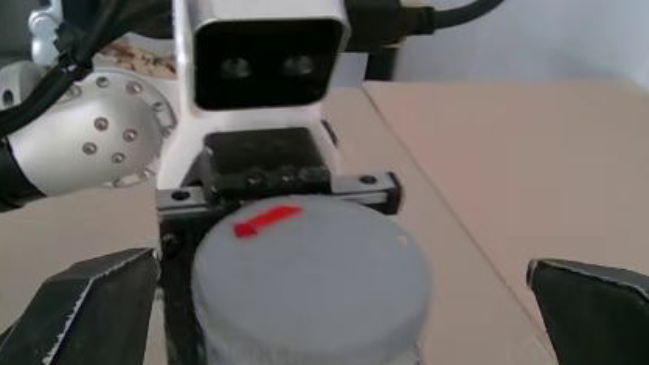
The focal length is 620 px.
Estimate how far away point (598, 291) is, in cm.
8.4
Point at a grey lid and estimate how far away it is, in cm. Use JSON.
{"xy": [319, 297], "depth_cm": 11.6}
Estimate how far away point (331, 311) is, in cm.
11.3
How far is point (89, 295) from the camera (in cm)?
7.5
